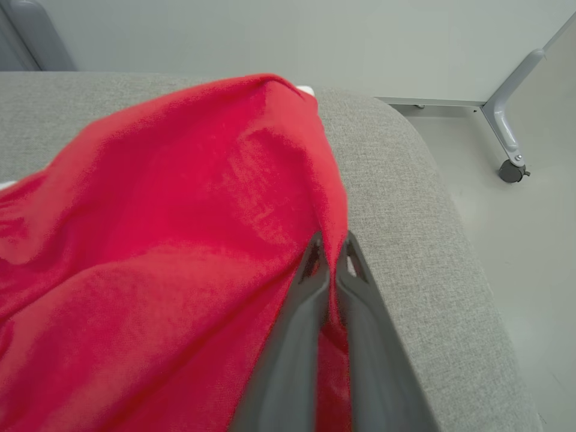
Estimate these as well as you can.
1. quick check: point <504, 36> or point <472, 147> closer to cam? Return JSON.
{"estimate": "point <504, 36>"}
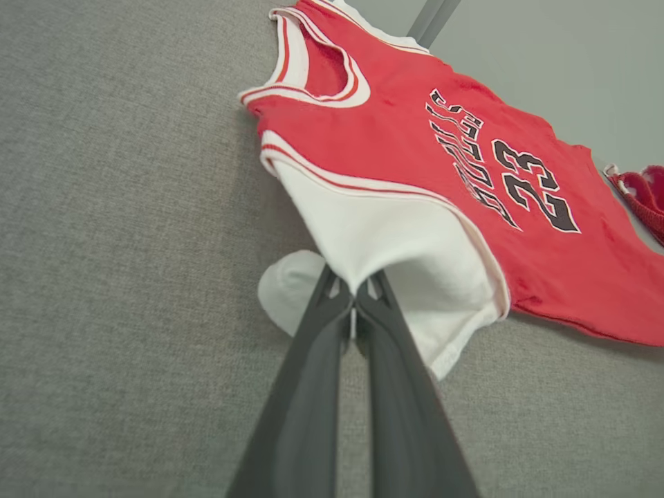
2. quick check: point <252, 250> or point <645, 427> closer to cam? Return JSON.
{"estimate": "point <252, 250>"}
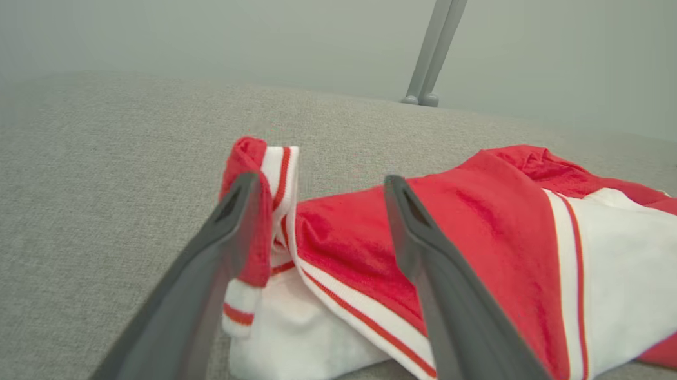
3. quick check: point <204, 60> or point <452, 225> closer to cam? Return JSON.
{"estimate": "point <452, 225>"}
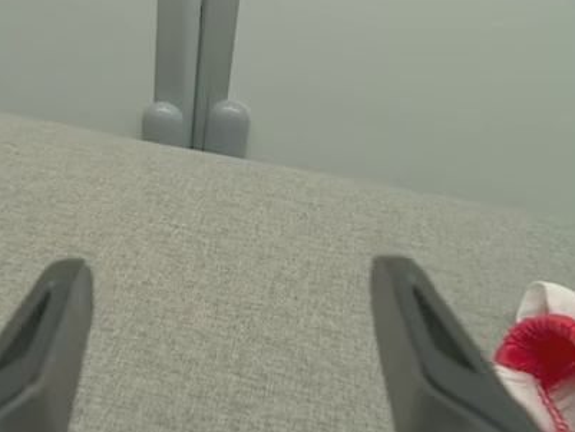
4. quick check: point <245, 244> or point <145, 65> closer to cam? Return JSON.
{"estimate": "point <245, 244>"}
